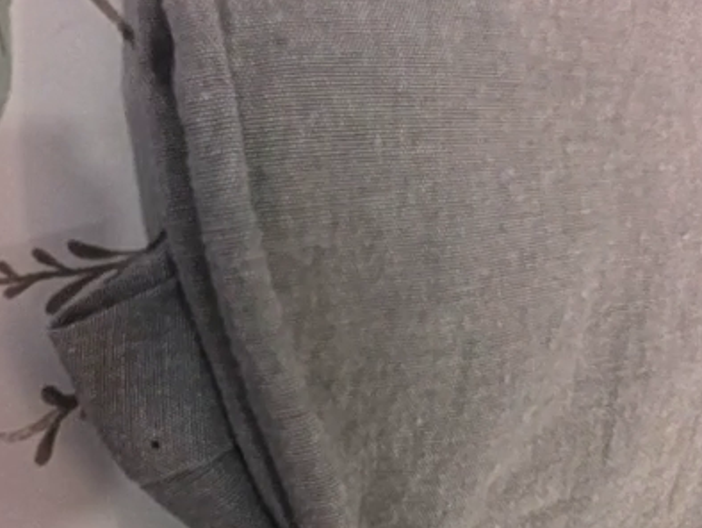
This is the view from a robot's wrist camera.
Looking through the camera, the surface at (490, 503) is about 0.108 m away.
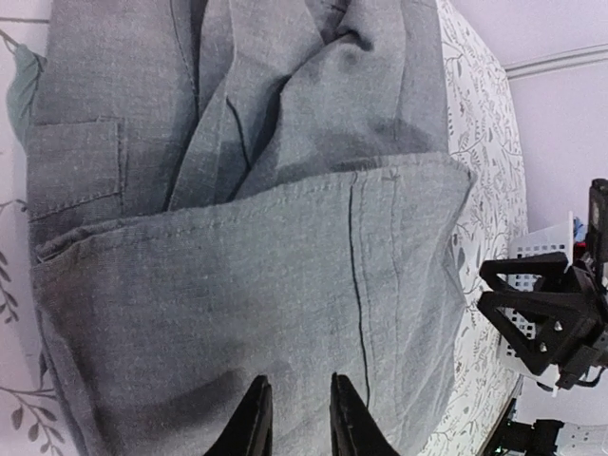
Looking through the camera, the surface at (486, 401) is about 0.387 m away.
